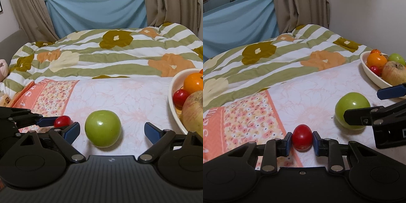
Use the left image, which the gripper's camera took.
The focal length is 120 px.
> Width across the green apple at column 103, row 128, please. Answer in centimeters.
Something like 5.4 centimeters.
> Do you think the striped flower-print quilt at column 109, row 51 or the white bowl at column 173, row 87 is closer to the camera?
Closer: the white bowl
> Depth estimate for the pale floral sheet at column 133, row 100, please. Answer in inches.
Roughly 9.1 inches.
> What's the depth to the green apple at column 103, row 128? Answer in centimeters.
About 15.2 centimeters.
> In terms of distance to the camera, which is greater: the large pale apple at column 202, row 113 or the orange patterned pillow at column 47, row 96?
The orange patterned pillow is further away.
